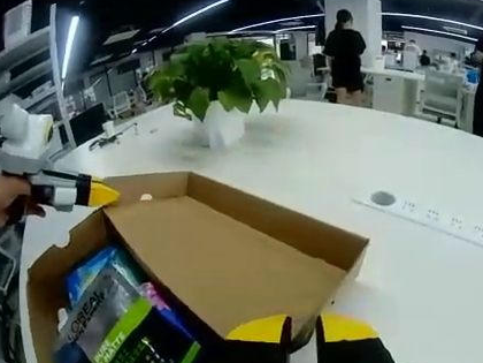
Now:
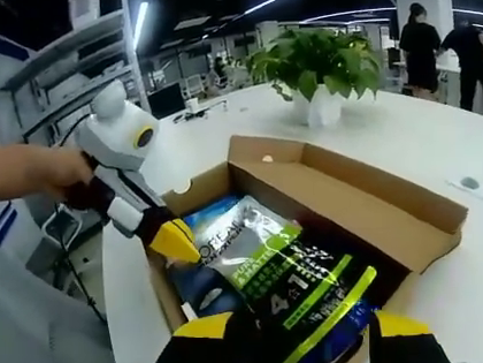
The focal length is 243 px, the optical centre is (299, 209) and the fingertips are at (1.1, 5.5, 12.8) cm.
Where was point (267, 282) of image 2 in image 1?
out of view
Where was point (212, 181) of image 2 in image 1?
[89, 232]
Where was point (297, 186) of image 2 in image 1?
[171, 231]
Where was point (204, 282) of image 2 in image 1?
[76, 362]
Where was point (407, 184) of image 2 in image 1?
[296, 217]
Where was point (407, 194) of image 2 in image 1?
[296, 227]
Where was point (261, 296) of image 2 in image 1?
out of view
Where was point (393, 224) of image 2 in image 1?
[278, 266]
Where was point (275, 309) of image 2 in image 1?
out of view
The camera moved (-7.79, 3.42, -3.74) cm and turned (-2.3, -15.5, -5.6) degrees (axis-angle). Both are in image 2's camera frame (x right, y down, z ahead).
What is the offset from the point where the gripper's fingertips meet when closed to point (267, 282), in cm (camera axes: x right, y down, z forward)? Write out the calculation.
Same point in image 1: out of view, so can't triangulate
Estimated depth ≈ 17.9 cm
Right of the camera ≈ -2.5 cm
Down from the camera ≈ 5.6 cm
From the fingertips = (right, down, depth) - fingertips = (-2.5, 5.6, 17.9) - (1.1, 5.5, 12.8) = (-3.6, 0.1, 5.1) cm
Would closing now pinch that exact spot? no
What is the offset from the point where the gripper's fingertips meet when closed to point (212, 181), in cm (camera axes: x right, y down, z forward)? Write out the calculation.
Same point in image 1: (89, 232)
Lens distortion: too large to triangulate
Estimated depth ≈ 33.1 cm
Right of the camera ≈ -12.6 cm
Down from the camera ≈ -4.0 cm
From the fingertips = (right, down, depth) - fingertips = (-12.6, -4.0, 33.1) - (1.1, 5.5, 12.8) = (-13.7, -9.5, 20.3) cm
Would closing now pinch that exact spot? no
